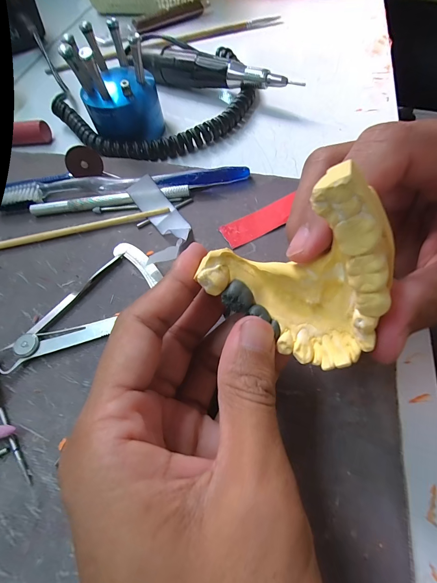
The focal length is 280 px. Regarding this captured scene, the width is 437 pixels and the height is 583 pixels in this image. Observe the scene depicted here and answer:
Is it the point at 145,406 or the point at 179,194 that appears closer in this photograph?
the point at 145,406

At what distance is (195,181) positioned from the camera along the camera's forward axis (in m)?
0.202

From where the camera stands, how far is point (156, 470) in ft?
0.247

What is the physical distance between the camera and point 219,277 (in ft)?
0.335

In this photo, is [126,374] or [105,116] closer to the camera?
[126,374]

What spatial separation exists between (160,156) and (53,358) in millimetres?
170

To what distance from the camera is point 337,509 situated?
0.114 m

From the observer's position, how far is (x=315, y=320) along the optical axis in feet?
0.338

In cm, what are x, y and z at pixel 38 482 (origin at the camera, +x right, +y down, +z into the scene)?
(-8.1, 8.7, 12.5)

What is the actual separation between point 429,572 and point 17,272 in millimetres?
257

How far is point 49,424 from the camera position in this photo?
5.39 inches

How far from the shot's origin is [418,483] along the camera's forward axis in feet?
0.390

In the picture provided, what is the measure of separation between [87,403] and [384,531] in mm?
124

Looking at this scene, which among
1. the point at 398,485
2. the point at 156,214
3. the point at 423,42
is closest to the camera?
the point at 398,485

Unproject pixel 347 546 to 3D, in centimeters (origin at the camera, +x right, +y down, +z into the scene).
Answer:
(5.1, 10.0, 10.9)

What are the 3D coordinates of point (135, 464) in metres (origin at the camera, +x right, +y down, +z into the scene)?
(-0.022, 0.046, 0.074)

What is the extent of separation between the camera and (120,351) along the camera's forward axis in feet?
0.302

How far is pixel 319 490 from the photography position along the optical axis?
0.384 feet

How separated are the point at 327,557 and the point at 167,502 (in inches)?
3.26

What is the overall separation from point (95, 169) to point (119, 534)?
0.739 ft

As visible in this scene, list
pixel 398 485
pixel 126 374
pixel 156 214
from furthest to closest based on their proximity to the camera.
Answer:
pixel 156 214 > pixel 398 485 > pixel 126 374

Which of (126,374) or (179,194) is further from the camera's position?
(179,194)

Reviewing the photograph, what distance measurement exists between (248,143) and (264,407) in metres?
0.216
